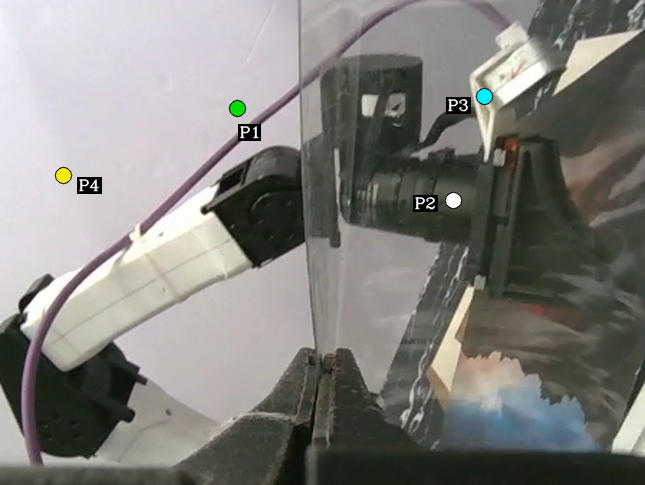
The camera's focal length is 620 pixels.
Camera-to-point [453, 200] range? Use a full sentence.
Measured from the camera, point [453, 200] is 40.6 cm away.

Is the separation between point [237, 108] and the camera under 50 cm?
No.

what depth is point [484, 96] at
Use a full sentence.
The estimated depth of point [484, 96] from the camera is 38.8 cm.

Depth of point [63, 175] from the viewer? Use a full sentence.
The distance from the camera to point [63, 175] is 82.7 cm.

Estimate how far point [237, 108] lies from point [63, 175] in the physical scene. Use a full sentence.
A straight line from point [63, 175] to point [237, 108] would be 24.0 cm long.

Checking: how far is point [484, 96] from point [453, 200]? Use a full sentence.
Point [484, 96] and point [453, 200] sit about 6.7 cm from each other.

